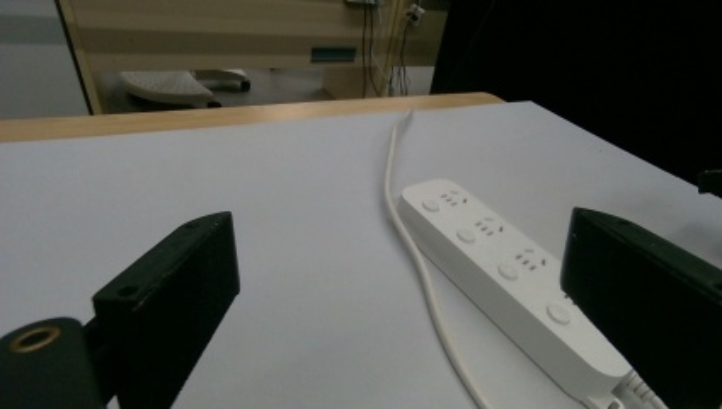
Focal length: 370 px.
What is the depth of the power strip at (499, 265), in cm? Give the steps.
Physical span ≈ 19.8 cm
Endpoints: (416, 184), (618, 382)
Span in pixels = sqrt((618 - 416)^2 + (382 - 184)^2) = 283 px
Depth = focal length * physical span / span in pixels = 370 * 19.8 / 283 = 25.9 cm
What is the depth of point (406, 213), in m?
0.32
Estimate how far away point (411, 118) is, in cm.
53.8
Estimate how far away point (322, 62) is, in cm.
154.4
